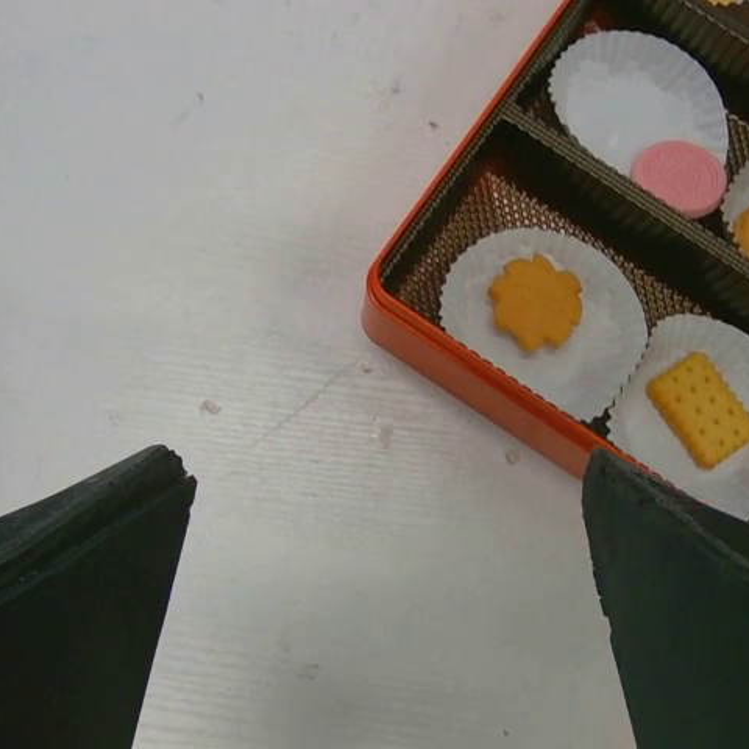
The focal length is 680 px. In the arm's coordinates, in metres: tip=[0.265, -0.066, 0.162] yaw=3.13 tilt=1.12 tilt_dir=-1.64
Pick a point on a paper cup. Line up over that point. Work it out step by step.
Paper cup: pixel (578, 373)
Where the gripper would land: (351, 500)
Offset right in the image ≈ 0.101 m
Offset up in the image ≈ 0.056 m
Image right, in the arm's axes = (cos(yaw), sin(yaw)) = (cos(3.13), sin(3.13)) = (-1.000, 0.012)
Image up, in the arm's axes = (-sin(yaw), cos(yaw)) = (-0.012, -1.000)
Move = offset right × image right + offset up × image up = 0.101 × (-1.000, 0.012) + 0.056 × (-0.012, -1.000) = (-0.102, -0.055) m
New position = tip + move = (0.265, -0.066) + (-0.102, -0.055) = (0.163, -0.121) m
Distance to move = √((-0.102)² + (-0.055)²) = 0.116 m
Already lined up (within 0.02 m)? 0.116 ≥ 0.02, so no
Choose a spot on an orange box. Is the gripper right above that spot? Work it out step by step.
Orange box: pixel (523, 178)
Where the gripper would land: (351, 500)
Offset right in the image ≈ 0.076 m
Offset up in the image ≈ 0.148 m
Image right, in the arm's axes = (cos(yaw), sin(yaw)) = (cos(3.13), sin(3.13)) = (-1.000, 0.012)
Image up, in the arm's axes = (-sin(yaw), cos(yaw)) = (-0.012, -1.000)
Move = offset right × image right + offset up × image up = 0.076 × (-1.000, 0.012) + 0.148 × (-0.012, -1.000) = (-0.078, -0.147) m
New position = tip + move = (0.265, -0.066) + (-0.078, -0.147) = (0.187, -0.213) m
Distance to move = √((-0.078)² + (-0.147)²) = 0.166 m
Lined up (within 0.02 m)? 0.166 ≥ 0.02, so no
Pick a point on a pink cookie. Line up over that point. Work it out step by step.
Pink cookie: pixel (679, 170)
Where the gripper would land: (351, 500)
Offset right in the image ≈ 0.155 m
Offset up in the image ≈ 0.158 m
Image right, in the arm's axes = (cos(yaw), sin(yaw)) = (cos(3.13), sin(3.13)) = (-1.000, 0.012)
Image up, in the arm's axes = (-sin(yaw), cos(yaw)) = (-0.012, -1.000)
Move = offset right × image right + offset up × image up = 0.155 × (-1.000, 0.012) + 0.158 × (-0.012, -1.000) = (-0.157, -0.156) m
New position = tip + move = (0.265, -0.066) + (-0.157, -0.156) = (0.108, -0.222) m
Distance to move = √((-0.157)² + (-0.156)²) = 0.221 m
Already lined up (within 0.02 m)? 0.221 ≥ 0.02, so no
